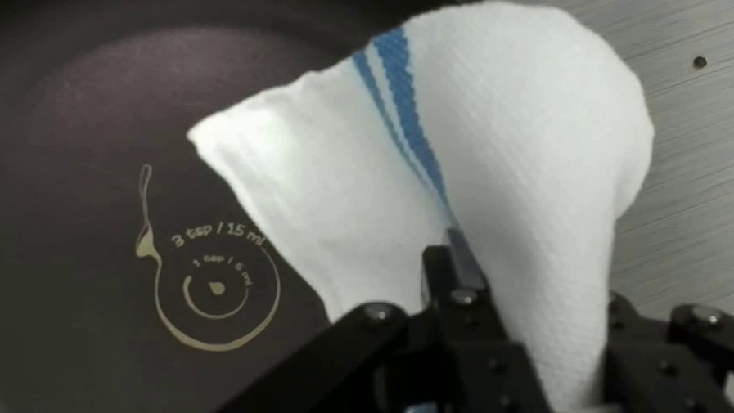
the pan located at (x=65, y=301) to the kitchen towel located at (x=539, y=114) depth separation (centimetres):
15.3
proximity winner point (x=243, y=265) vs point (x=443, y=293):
point (x=443, y=293)
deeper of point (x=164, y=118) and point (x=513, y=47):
point (x=164, y=118)
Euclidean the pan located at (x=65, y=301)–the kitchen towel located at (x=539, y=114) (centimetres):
24.1
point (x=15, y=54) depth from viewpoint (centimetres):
25.5
